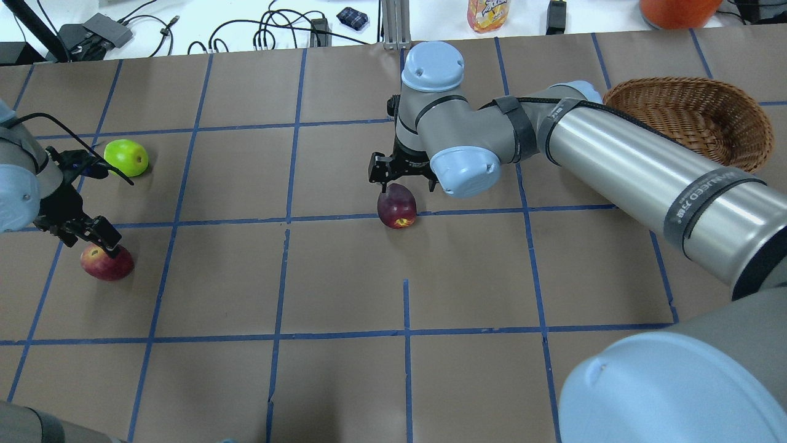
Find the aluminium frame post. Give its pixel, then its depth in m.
(395, 13), 0.977 m
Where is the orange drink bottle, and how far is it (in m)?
(482, 16), 1.146 m
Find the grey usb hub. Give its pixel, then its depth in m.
(115, 32), 1.226 m
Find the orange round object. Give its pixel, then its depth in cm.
(668, 14), 109.9 cm
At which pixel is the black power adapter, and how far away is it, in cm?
(556, 11), 116.6 cm
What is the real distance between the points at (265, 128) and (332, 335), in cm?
50.6
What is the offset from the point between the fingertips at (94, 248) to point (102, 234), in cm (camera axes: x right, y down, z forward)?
6.9, -2.7, -7.8
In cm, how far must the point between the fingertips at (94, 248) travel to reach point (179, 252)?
14.2
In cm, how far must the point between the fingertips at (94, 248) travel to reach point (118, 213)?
14.9
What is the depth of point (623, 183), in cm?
39.3
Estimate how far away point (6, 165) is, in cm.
51.6
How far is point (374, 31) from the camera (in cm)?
121.1
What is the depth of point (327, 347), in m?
0.780
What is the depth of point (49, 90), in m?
1.089
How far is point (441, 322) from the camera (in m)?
0.793
